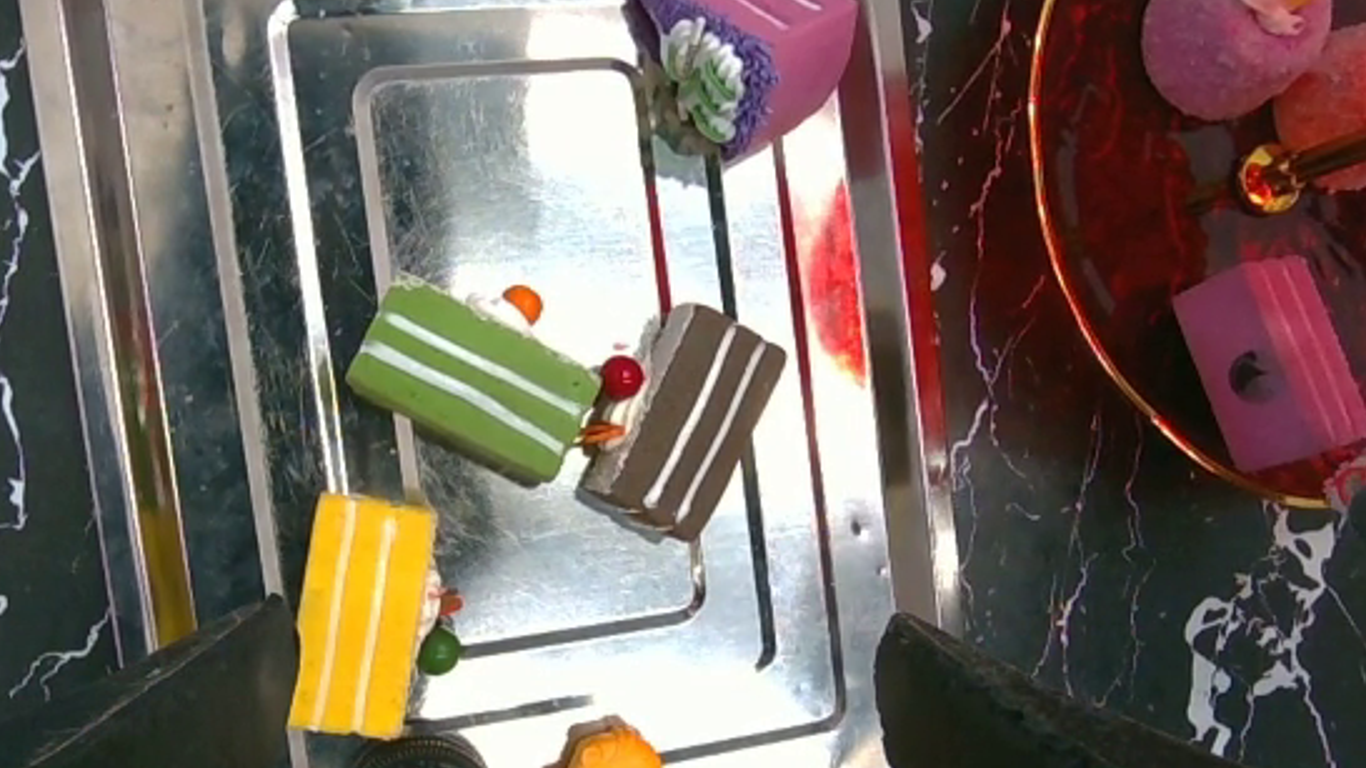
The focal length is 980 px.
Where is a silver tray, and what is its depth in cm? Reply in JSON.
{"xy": [318, 96], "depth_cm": 28.6}
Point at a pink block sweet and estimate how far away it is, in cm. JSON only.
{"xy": [1257, 331], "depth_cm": 31.1}
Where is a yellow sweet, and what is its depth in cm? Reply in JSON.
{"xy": [369, 564], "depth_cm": 26.0}
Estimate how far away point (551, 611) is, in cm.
30.4
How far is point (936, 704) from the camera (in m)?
0.120
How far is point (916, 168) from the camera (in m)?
0.311
